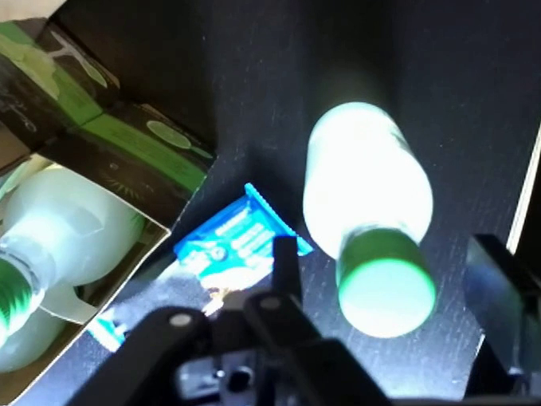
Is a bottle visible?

yep

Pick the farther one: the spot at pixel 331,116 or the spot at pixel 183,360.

spot at pixel 331,116

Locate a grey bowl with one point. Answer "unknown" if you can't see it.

unknown

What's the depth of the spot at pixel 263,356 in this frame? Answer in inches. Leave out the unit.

4.4

